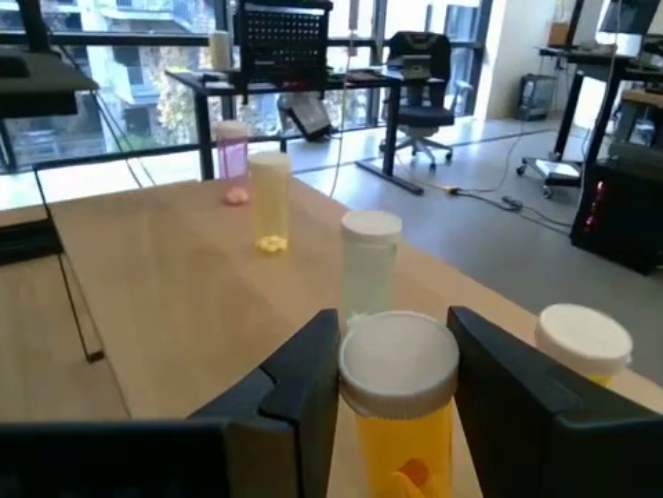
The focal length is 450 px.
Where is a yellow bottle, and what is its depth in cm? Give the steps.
Position in the image: (270, 201)
Opposite edges: (270, 152), (275, 252)
Size in pixels = √((275 − 270)² + (252 − 152)²) = 100 px
Physical size ≈ 6.2 cm
Distance from the camera = focal length × physical size ÷ size in pixels = 450 × 6.2 ÷ 100 = 27.9 cm
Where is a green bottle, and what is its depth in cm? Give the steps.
Position in the image: (369, 270)
Opposite edges: (343, 270), (394, 270)
Size in pixels = 394 − 343 = 51 px
Physical size ≈ 2.3 cm
Distance from the camera = focal length × physical size ÷ size in pixels = 450 × 2.3 ÷ 51 = 20.3 cm
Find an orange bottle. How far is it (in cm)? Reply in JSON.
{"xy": [398, 401], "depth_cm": 8.4}
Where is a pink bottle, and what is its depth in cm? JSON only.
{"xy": [232, 163], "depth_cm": 34.3}
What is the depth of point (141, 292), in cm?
23.9
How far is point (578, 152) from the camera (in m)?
3.567
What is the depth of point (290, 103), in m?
3.794
